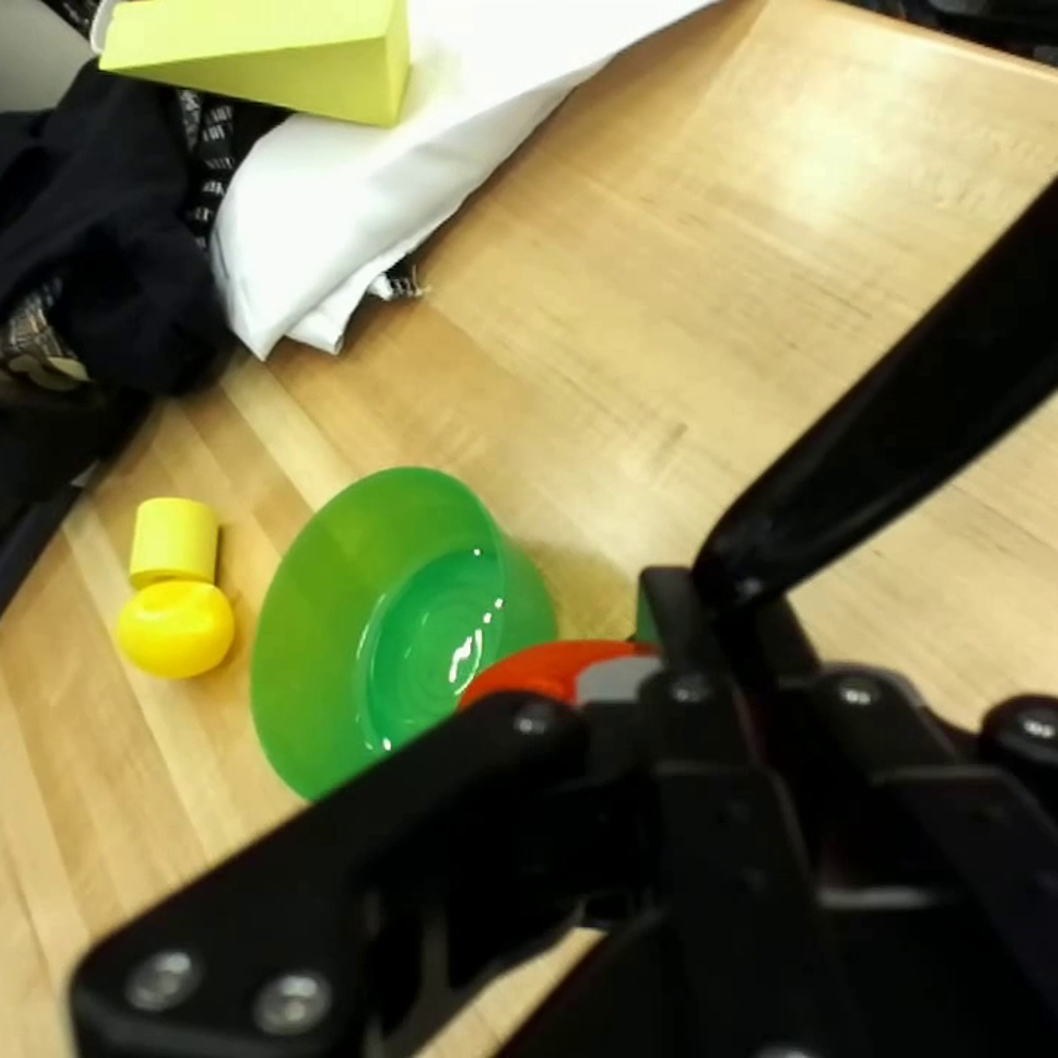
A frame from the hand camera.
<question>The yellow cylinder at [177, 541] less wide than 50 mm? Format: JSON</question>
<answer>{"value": true}</answer>
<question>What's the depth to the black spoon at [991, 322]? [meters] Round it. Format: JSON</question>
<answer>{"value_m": 0.10}</answer>
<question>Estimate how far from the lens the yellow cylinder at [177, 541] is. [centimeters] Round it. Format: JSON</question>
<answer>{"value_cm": 49}</answer>
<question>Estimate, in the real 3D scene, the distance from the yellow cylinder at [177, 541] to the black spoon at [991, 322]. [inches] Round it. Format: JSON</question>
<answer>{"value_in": 17}</answer>
